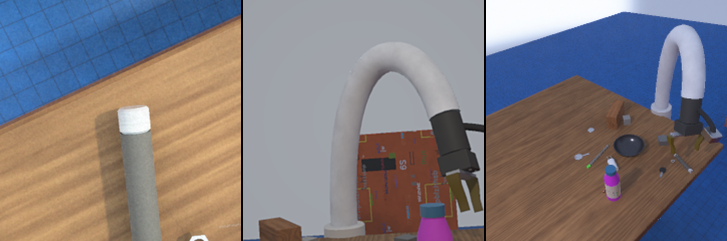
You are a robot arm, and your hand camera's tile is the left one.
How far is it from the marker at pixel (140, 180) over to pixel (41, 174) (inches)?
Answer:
1.6 in
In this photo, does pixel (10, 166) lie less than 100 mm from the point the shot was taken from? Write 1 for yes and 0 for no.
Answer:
0
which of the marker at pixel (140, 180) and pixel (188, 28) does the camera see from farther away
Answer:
Pixel (188, 28)
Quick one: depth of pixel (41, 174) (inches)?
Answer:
6.4 in
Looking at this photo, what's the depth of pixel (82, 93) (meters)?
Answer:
0.160 m
